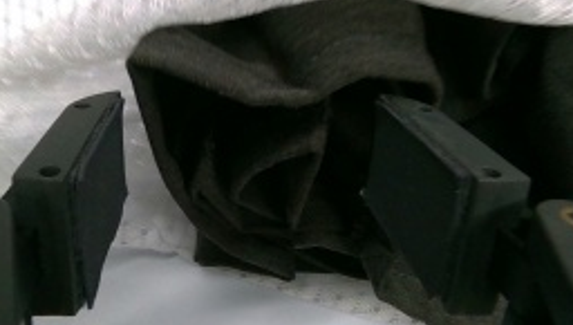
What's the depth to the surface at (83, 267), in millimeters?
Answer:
Approximately 75 mm.
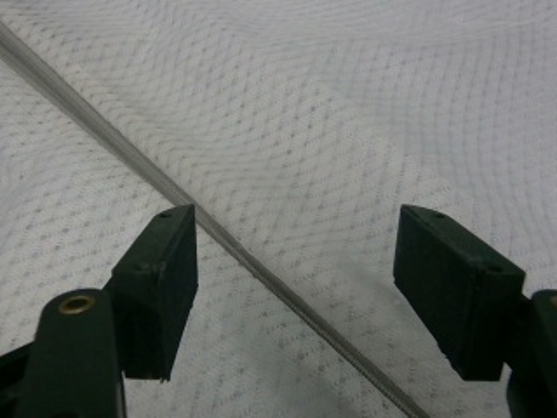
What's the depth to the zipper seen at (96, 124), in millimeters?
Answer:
Approximately 169 mm.
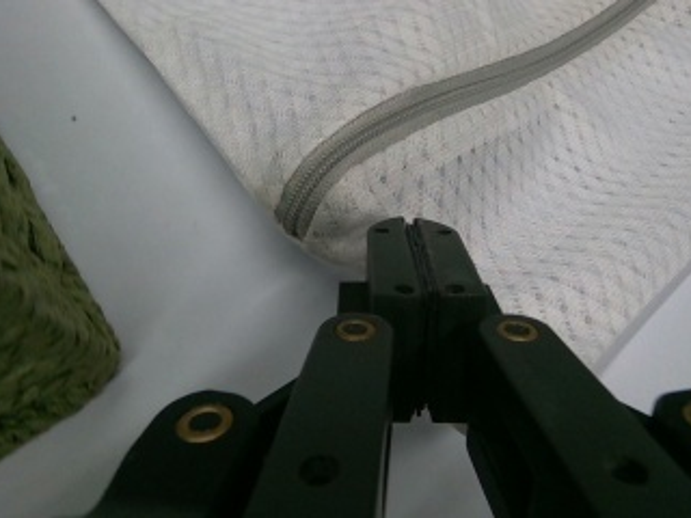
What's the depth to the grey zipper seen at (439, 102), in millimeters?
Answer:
Approximately 143 mm.
